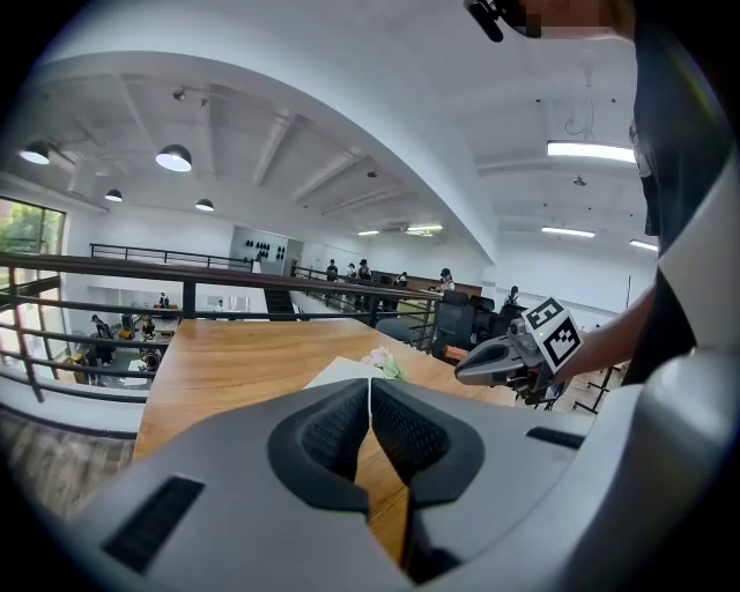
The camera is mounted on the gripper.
Prompt: Please tell me the depth of the box at pixel (335, 374) as seen from the camera. Answer in m.
Response: 0.42 m

Prompt: Find the distance between the spot at (522, 252) and the camera. Answer in m.
Response: 4.27 m

Prompt: Now find how far the box at pixel (335, 374) is from the spot at (413, 263). Answer in m.
Response: 6.02 m

Prompt: Determine whether the spot at (413, 263) is positioned farther from the camera than the spot at (402, 305). Return a boolean.
Response: true

Prompt: Is it the spot at (251, 207) or the spot at (301, 169) that's closer to the camera?
Response: the spot at (301, 169)

Prompt: Which has more distance from the camera: the spot at (446, 377) or the spot at (311, 212)?
Response: the spot at (311, 212)

Prompt: How much is the distance from the spot at (402, 305) to the spot at (522, 252), in m?
Response: 4.32 m

